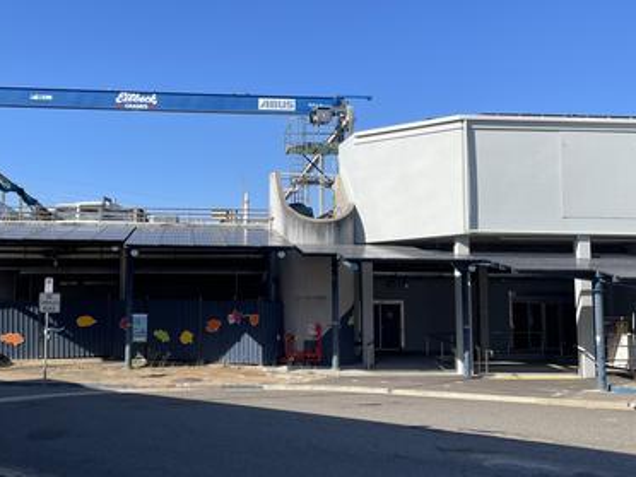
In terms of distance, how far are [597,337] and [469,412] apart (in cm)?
691

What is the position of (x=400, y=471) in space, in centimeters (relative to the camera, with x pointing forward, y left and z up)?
(1017, -95, -268)

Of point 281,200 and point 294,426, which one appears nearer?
point 294,426

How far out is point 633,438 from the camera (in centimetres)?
1371

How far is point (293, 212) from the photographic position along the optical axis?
29.0 m

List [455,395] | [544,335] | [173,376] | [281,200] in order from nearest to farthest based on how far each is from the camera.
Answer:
[455,395]
[173,376]
[281,200]
[544,335]

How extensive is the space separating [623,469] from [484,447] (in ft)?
7.07

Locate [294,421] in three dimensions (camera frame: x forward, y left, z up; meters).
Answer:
(15.06, 0.40, -3.14)

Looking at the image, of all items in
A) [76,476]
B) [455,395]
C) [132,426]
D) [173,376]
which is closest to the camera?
[76,476]

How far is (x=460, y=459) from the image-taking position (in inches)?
440

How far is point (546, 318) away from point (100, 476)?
30.0 metres

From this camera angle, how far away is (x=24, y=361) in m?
28.7

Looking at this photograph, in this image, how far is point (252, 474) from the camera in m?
9.81

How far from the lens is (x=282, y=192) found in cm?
3065

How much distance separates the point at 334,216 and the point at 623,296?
39.0 ft

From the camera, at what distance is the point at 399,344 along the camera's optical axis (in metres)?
37.5

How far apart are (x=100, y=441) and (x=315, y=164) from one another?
95.0 ft

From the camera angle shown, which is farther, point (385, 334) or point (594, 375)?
point (385, 334)

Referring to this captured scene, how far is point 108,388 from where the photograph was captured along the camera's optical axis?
73.3 ft

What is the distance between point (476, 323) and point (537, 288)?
16.7 feet

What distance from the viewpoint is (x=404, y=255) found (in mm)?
25880

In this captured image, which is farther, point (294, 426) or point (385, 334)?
point (385, 334)

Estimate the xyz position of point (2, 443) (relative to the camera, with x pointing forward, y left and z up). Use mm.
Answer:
(12127, 4446, -2895)
